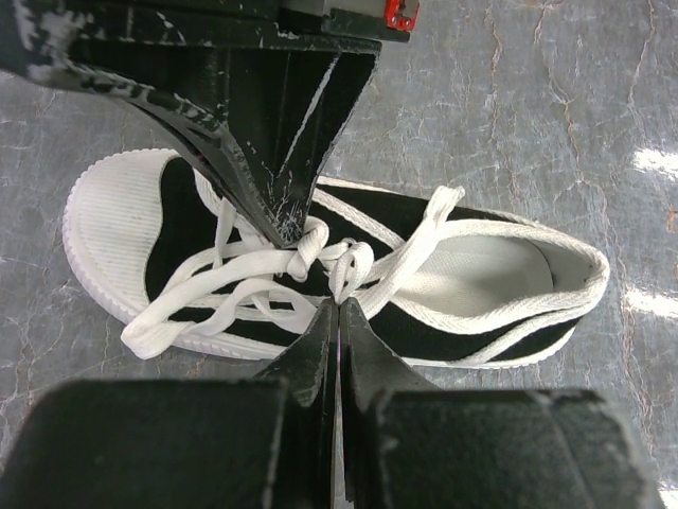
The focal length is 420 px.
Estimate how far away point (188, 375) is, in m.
0.216
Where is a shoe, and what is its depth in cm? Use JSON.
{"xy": [467, 288], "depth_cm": 20.1}
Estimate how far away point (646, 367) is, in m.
0.237
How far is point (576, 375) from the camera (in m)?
0.232
